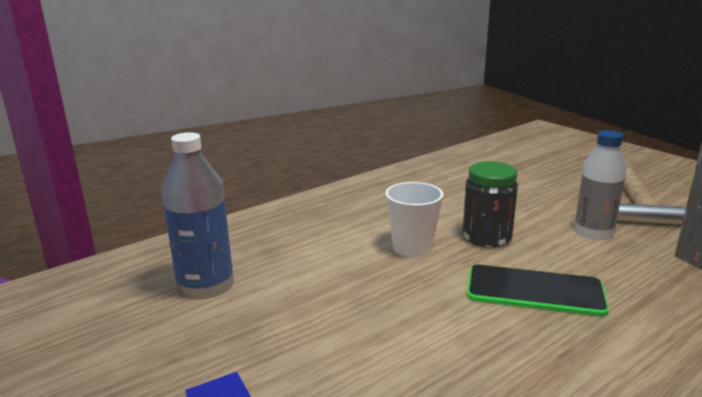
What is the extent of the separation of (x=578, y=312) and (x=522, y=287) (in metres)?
0.066

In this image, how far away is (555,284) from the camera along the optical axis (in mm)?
686

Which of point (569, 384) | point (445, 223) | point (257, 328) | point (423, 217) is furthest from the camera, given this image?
point (445, 223)

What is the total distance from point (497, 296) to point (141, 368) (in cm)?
38.3

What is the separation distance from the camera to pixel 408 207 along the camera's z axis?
0.725 meters

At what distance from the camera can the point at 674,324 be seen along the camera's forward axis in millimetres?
626

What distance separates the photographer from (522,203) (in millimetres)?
908

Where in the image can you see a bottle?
(601, 188)

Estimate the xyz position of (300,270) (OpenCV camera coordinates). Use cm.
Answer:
(-6.4, 9.0, 73.8)

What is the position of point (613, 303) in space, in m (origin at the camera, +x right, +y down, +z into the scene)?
(0.295, 0.118, 0.664)

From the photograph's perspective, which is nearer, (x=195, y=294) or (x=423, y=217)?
(x=195, y=294)

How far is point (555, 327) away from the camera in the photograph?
0.624 meters

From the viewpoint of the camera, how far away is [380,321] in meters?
0.640

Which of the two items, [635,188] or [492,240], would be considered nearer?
[492,240]

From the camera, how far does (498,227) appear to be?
76.6 cm

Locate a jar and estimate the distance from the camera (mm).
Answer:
(490, 203), 753 mm

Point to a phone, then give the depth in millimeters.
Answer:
(537, 289), 676 millimeters

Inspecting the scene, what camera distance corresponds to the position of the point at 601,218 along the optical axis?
2.575 ft

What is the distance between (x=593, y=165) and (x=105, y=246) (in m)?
2.101

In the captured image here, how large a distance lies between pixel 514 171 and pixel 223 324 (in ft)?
1.330
